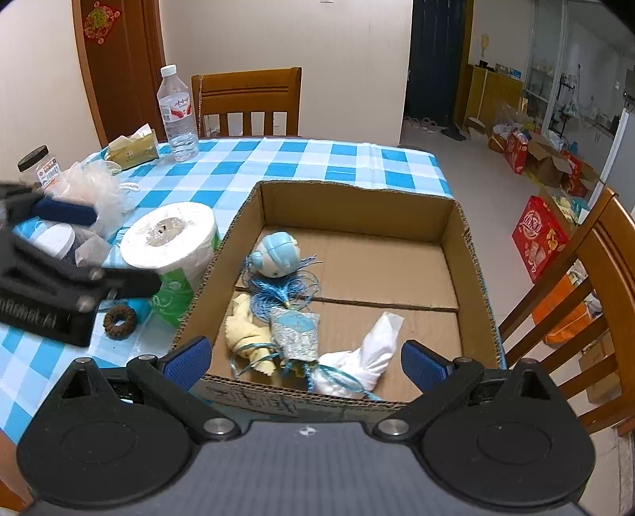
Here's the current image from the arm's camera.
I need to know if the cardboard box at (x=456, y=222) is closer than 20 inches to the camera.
yep
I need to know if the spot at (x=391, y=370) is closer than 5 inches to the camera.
nope
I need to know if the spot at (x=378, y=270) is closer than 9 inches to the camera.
nope
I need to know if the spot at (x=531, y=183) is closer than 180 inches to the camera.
yep
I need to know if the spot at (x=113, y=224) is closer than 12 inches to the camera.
nope
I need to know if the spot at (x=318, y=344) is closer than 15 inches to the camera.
yep
